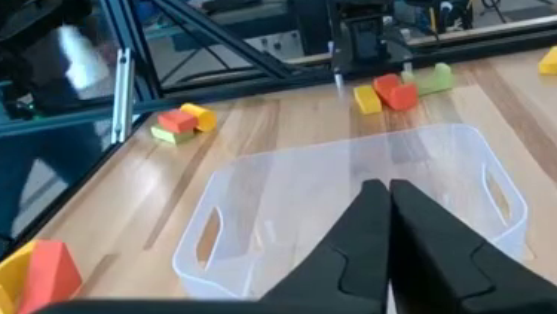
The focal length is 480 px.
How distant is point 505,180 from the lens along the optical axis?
0.271 metres

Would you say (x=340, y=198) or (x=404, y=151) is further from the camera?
(x=340, y=198)

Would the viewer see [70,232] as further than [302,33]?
No

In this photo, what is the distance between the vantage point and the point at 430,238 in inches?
2.91

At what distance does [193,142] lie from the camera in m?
0.657

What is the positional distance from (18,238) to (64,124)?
0.331 meters

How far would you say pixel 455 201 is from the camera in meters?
0.367

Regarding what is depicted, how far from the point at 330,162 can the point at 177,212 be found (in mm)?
196

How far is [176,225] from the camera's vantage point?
476 millimetres

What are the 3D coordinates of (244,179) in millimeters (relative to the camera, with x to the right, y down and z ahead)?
(-25, 16, 379)

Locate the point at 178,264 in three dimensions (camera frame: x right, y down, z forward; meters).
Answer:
(-0.053, 0.058, 0.278)

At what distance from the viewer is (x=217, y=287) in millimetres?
262

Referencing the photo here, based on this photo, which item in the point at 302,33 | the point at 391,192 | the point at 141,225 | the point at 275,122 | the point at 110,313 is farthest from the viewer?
the point at 302,33

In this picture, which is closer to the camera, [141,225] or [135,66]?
[141,225]

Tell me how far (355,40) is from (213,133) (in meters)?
0.255

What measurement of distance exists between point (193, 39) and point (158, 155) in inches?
11.78

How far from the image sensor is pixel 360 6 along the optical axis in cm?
69.9

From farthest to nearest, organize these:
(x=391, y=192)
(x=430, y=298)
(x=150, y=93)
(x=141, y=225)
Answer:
(x=150, y=93) > (x=141, y=225) > (x=391, y=192) > (x=430, y=298)

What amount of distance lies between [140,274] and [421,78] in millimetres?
457

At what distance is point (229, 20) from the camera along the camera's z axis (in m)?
1.149

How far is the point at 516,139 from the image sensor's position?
0.463 m

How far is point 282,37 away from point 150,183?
0.693m

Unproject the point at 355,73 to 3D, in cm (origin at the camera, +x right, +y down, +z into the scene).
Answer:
(12.1, -12.9, 73.1)
